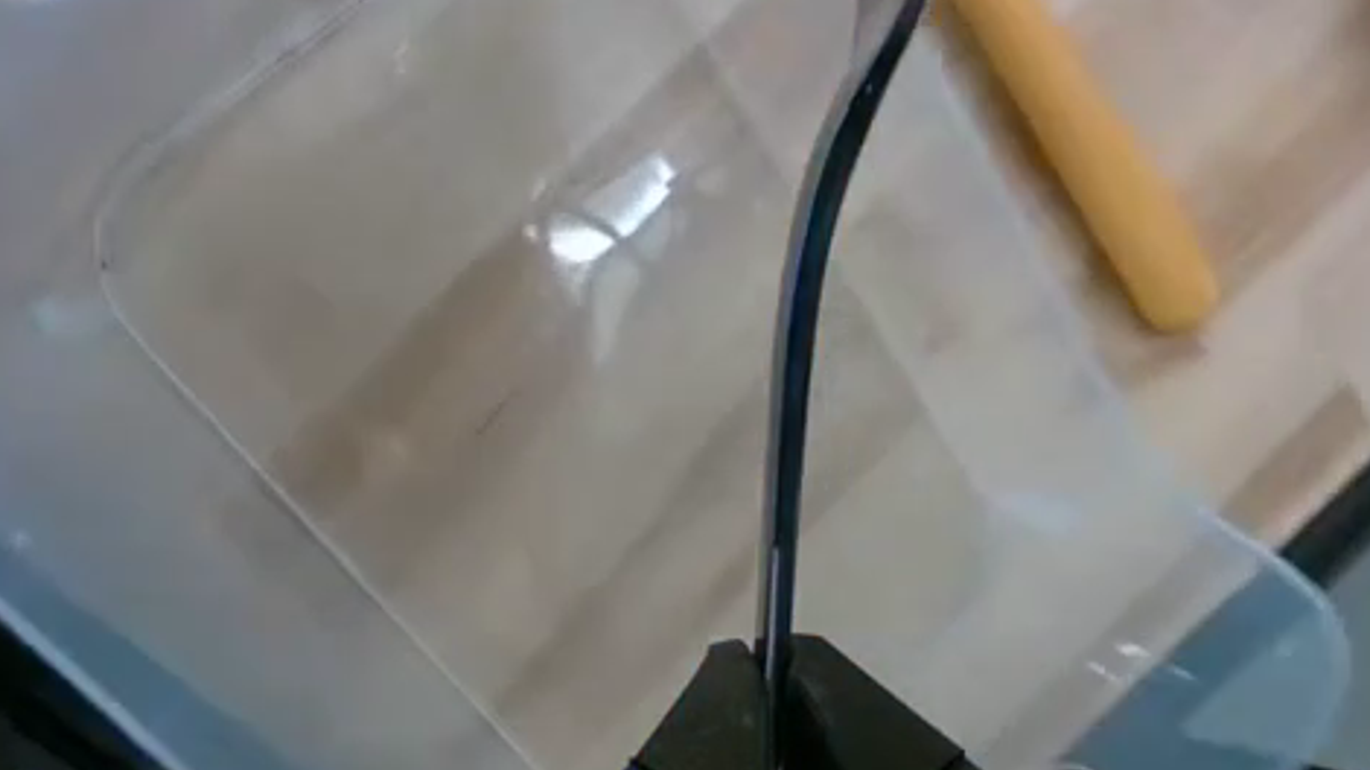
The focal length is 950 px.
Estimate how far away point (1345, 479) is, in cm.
23.9
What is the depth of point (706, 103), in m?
0.18
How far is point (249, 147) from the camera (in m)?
0.17
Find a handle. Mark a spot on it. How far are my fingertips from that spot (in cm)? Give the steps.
Where the fingertips would meet: at (757, 678), depth ≈ 11.0 cm
Handle: at (1123, 199), depth ≈ 19.9 cm
Forward = object depth − fingertip depth = 19.9 − 11.0 = 8.9 cm
Right of the fingertips ≈ 8.6 cm
Down from the fingertips ≈ -8.6 cm
Straight-line distance = √(forward² + right² + down²) = √(8.9² + 8.6² + (-8.6)²) = 15.1 cm
